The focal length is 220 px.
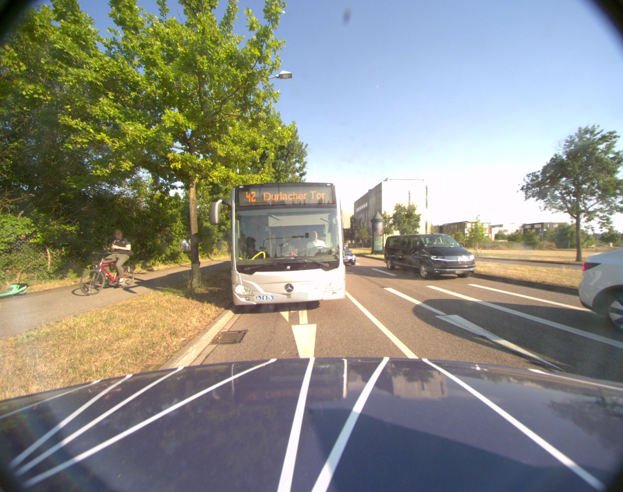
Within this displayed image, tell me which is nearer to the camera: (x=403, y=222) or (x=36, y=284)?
(x=36, y=284)

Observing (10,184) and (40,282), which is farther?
(40,282)

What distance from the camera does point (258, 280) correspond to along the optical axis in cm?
445

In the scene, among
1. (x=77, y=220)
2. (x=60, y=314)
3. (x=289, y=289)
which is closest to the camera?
(x=289, y=289)

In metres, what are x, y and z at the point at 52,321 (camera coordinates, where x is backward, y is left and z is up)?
(-4.43, 5.28, -1.48)

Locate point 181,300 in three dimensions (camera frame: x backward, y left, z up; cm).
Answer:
(-602, 362, -144)

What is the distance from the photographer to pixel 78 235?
27.6ft

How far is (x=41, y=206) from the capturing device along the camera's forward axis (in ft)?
23.1

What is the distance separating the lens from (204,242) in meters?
18.7

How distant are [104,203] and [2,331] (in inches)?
292

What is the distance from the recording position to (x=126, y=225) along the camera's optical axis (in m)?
10.4

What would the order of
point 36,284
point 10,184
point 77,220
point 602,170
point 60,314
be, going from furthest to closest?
point 602,170 > point 77,220 > point 36,284 > point 10,184 > point 60,314

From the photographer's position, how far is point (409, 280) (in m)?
9.46

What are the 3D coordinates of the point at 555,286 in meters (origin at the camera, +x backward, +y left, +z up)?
(-6.81, -7.54, -1.18)

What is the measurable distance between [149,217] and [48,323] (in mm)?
8216

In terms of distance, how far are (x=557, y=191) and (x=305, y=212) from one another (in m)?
26.0

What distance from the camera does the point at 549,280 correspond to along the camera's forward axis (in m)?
7.97

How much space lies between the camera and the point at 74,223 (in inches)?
355

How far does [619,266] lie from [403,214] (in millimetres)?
45279

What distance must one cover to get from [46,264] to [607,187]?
30731 millimetres

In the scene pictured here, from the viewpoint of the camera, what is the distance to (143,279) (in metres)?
9.55

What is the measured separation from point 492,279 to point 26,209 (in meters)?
16.7

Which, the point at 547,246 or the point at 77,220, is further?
the point at 547,246
